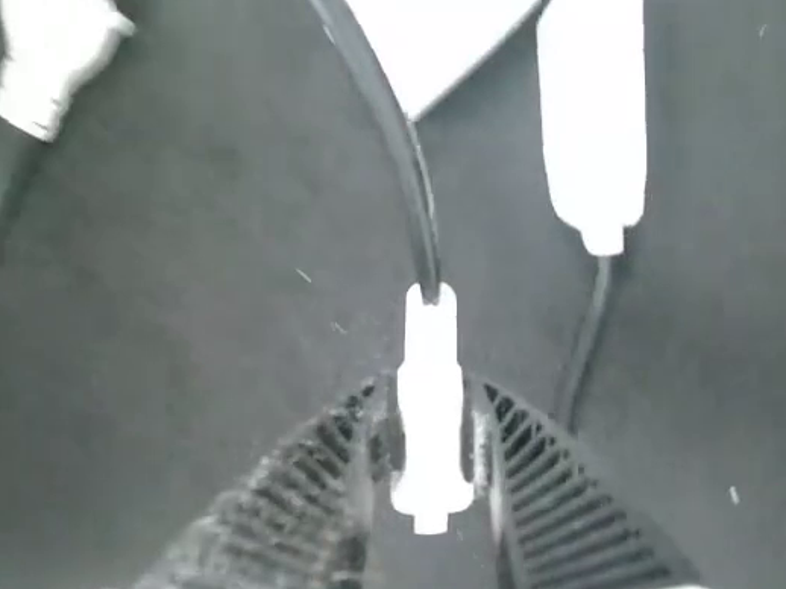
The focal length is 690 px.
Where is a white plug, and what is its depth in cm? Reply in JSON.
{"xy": [431, 489], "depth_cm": 12.3}
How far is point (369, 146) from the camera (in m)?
0.183
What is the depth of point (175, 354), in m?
0.193
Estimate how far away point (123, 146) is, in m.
0.181
